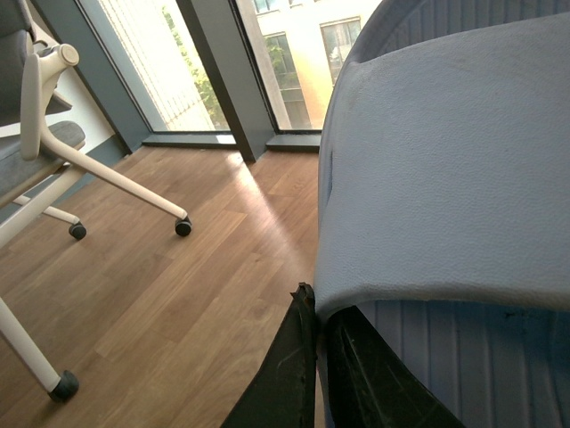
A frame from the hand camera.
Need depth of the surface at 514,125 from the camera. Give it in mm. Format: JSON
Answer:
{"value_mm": 72}
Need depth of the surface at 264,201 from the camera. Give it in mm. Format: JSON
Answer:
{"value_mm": 1191}
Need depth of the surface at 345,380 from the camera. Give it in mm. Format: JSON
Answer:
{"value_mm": 72}
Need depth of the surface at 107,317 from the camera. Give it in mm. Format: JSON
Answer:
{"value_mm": 972}
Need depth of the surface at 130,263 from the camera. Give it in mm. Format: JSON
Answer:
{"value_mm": 1152}
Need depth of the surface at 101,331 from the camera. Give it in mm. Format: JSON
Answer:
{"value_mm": 937}
